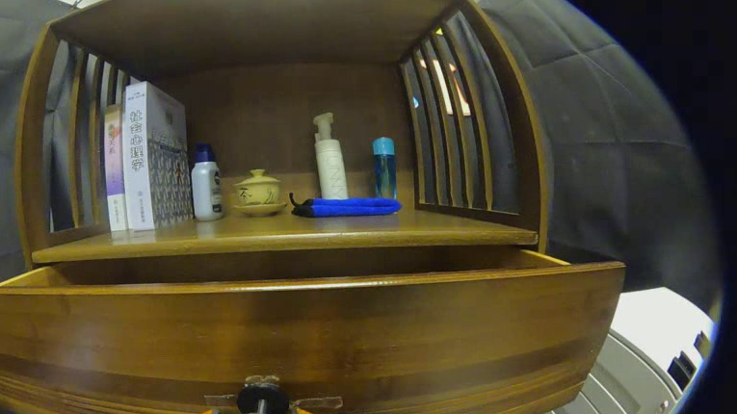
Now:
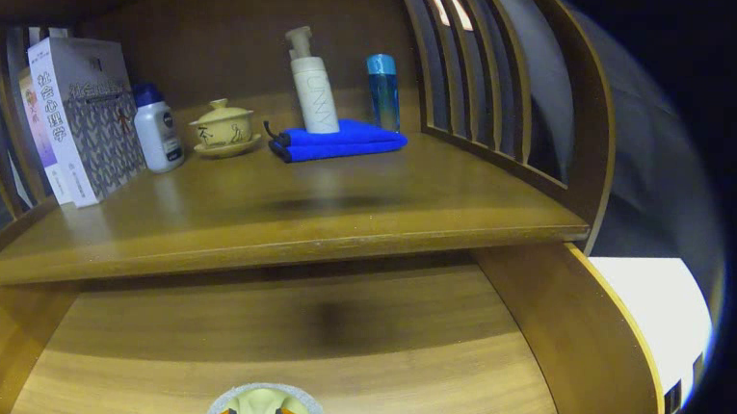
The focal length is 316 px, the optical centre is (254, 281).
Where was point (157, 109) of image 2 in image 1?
[210, 167]
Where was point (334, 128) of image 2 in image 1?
[345, 197]
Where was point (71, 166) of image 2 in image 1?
[140, 193]
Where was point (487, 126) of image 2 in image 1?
[462, 188]
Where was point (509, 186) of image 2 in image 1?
[477, 223]
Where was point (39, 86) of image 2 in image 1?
[130, 121]
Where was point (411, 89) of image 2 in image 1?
[407, 170]
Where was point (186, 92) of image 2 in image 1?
[231, 165]
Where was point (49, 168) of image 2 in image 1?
[112, 197]
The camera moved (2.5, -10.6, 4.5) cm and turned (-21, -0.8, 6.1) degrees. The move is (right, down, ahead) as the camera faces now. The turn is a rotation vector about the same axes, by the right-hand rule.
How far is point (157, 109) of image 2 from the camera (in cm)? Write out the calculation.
Same point in image 1: (210, 167)
Lens distortion: too large to triangulate
Depth by eye ≈ 30.1 cm
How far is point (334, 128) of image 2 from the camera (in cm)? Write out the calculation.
Same point in image 1: (345, 197)
Lens distortion: too large to triangulate
Depth by eye ≈ 33.7 cm
